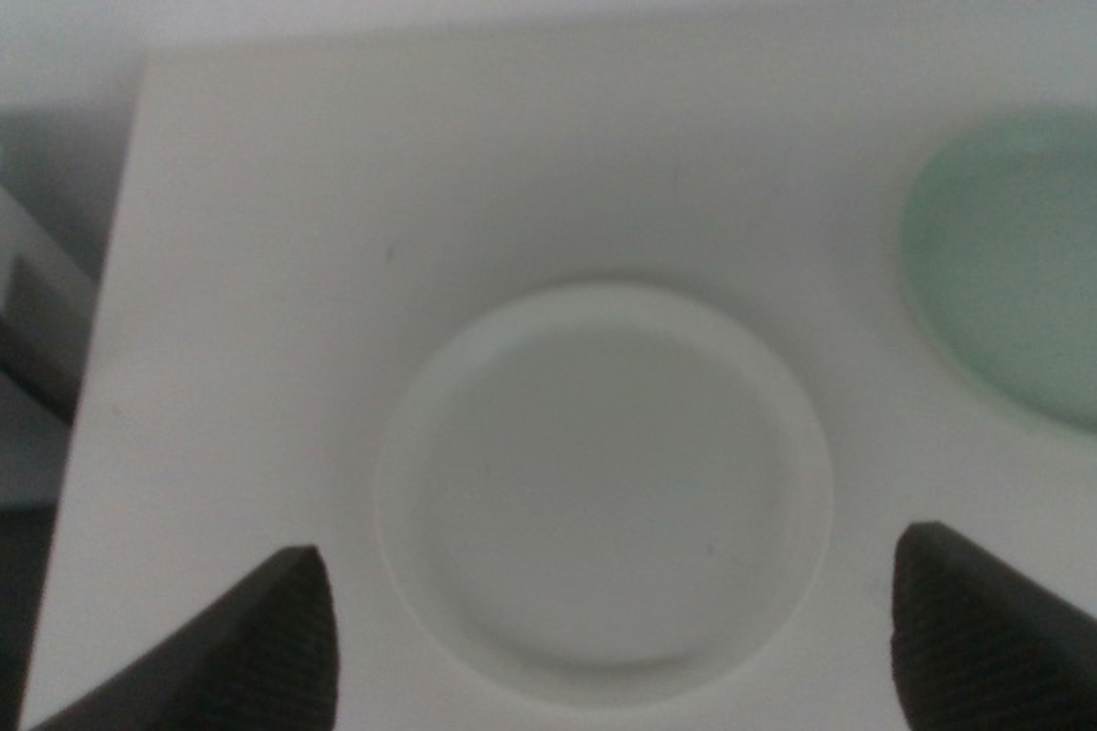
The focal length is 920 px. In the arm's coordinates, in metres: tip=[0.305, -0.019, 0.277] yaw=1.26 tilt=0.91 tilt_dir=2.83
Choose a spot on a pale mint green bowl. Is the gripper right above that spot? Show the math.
Pale mint green bowl: pixel (1071, 216)
Going straight down, the gripper lands: below the image
Offset right in the image ≈ 0.224 m
Offset up in the image ≈ 0.241 m
Image right, in the arm's axes = (cos(yaw), sin(yaw)) = (cos(1.26), sin(1.26)) = (0.306, 0.952)
Image up, in the arm's axes = (-sin(yaw), cos(yaw)) = (-0.952, 0.306)
Move = offset right × image right + offset up × image up = 0.224 × (0.306, 0.952) + 0.241 × (-0.952, 0.306) = (-0.161, 0.287) m
Target = tip + move = (0.305, -0.019) + (-0.161, 0.287) = (0.144, 0.268) m
Distance to move = √((-0.161)² + 0.287²) = 0.329 m
Lined up (within 0.02 m)? 0.329 ≥ 0.02, so no
